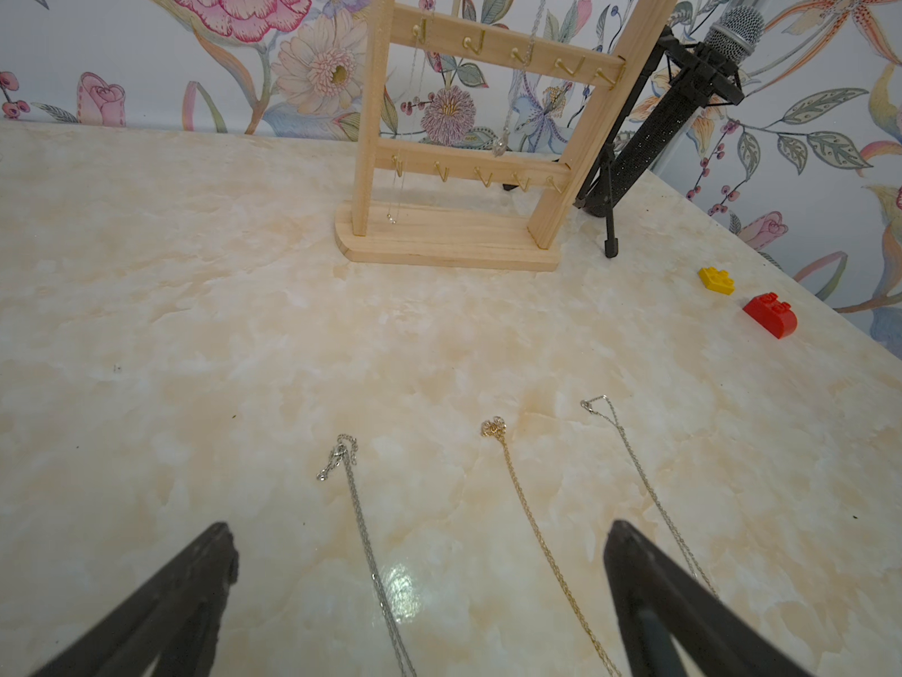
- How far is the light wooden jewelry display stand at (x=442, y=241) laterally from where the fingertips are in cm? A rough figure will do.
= right by 2
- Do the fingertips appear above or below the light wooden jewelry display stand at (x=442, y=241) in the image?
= below
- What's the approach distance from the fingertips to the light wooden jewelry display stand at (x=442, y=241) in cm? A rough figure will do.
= 33
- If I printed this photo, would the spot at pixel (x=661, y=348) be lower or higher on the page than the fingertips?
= higher
